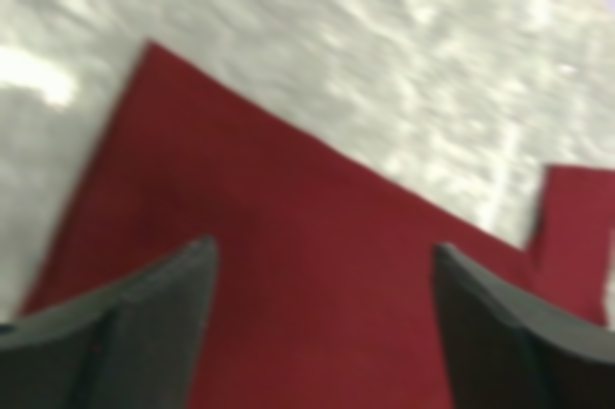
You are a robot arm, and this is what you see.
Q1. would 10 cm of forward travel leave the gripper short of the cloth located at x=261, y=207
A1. no

